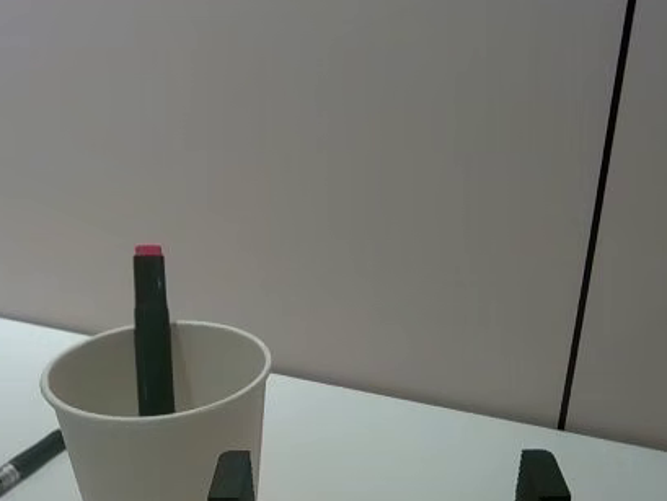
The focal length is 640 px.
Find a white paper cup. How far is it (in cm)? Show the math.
Pixel: (144, 469)
Endpoints: (80, 492), (262, 428)
Span in pixels = √((262 - 80)² + (492 - 428)²) = 193 px
Physical span ≈ 7.4 cm
Depth = focal length × physical span / span in pixels = 640 × 7.4 / 193 = 24.5 cm
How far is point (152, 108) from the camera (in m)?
0.454
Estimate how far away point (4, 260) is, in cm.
56.6
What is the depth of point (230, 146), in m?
0.443
